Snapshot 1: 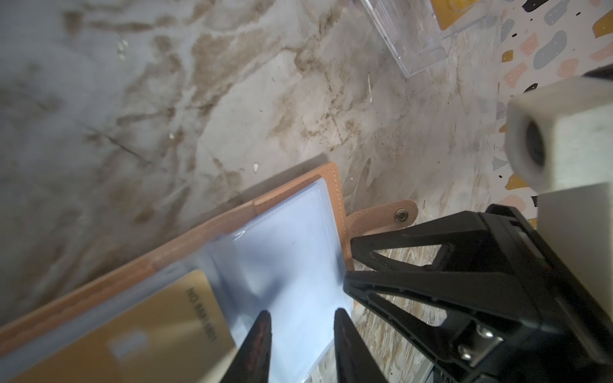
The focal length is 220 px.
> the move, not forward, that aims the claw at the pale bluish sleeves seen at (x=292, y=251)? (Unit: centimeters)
left: 0.6, up: 1.5
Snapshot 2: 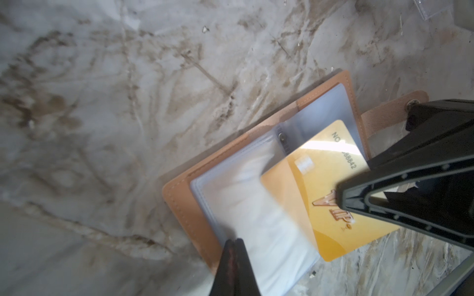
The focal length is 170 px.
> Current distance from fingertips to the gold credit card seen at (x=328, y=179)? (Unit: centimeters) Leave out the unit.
6.9
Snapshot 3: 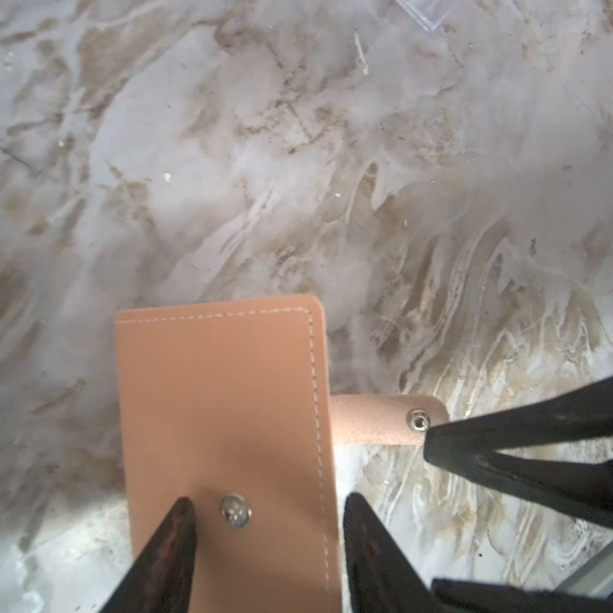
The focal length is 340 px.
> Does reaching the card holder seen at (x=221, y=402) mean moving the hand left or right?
left
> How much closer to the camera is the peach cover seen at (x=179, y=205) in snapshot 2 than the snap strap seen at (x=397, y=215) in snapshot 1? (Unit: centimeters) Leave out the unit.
6.1
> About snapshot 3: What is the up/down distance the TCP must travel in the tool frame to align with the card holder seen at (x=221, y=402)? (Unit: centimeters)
up: 2.8
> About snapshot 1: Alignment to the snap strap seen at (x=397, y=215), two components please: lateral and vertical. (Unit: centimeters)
right: 6.7, up: 1.0
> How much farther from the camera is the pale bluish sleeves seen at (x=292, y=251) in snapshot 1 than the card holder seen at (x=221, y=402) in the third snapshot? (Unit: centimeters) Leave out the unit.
2.0
